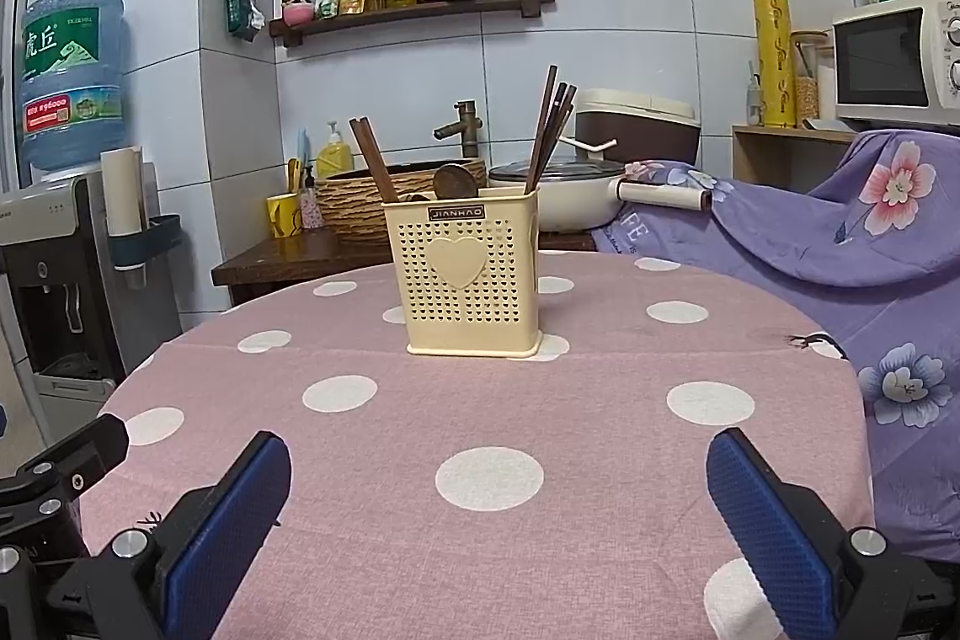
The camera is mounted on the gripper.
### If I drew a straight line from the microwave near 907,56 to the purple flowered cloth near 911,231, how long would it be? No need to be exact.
about 38 centimetres

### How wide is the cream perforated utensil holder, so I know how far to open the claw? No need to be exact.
about 13 centimetres

